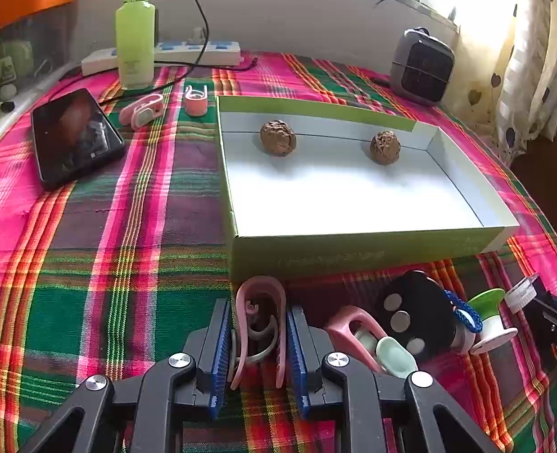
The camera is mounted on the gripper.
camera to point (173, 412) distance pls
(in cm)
about 5.6 centimetres

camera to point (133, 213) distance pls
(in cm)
about 15.3 centimetres

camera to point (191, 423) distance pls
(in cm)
about 8.9 centimetres

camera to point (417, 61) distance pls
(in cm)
about 37.3 centimetres

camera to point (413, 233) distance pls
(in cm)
about 13.5 centimetres

